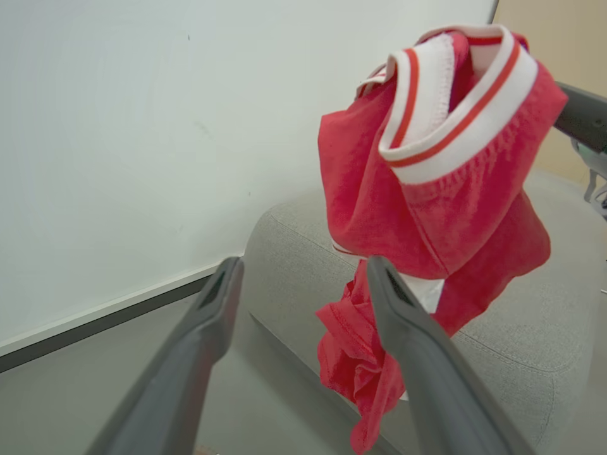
From where the camera is, is the spot at pixel [49, 168] the more distant one compared to the spot at pixel [270, 344]? Yes or no? Answer: no
So how far away from us is the spot at pixel [99, 91] in this picture? A rough figure will do. Answer: ~513mm
How far away does the spot at pixel [146, 167] sit from the point where this was shot? A rough figure will do. Answer: ~616mm
Which is the more faraway one, the spot at pixel [83, 375] or the spot at pixel [169, 270]? Answer: the spot at pixel [169, 270]
Quick one: depth of the spot at pixel [404, 185]? A rough figure will do. Answer: ~132mm
How far off is the spot at pixel [169, 270] from the spot at pixel [49, 168]? A rough figure will do. Answer: ~335mm
What distance separates the spot at pixel [83, 375] from the spot at pixel [146, 167]? A rough figure will do. Answer: ~431mm
